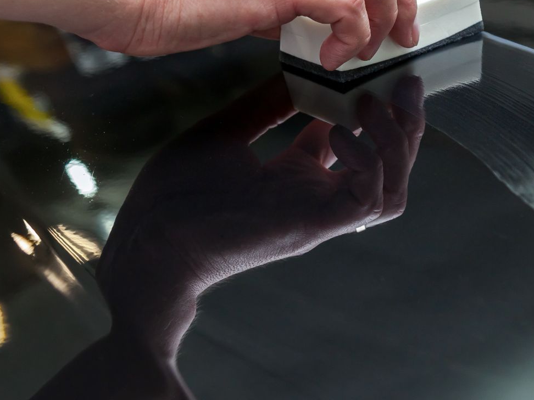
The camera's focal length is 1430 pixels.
### In the real world, how long is the black sponge layer?
a. 3 inches
b. 5 inches
a

### Depth estimate for the white foam applicator block at (x=433, y=22), please.
a. 23 inches
b. 48 inches
a

### the depth at the black sponge layer?
a. 23 inches
b. 34 inches
a

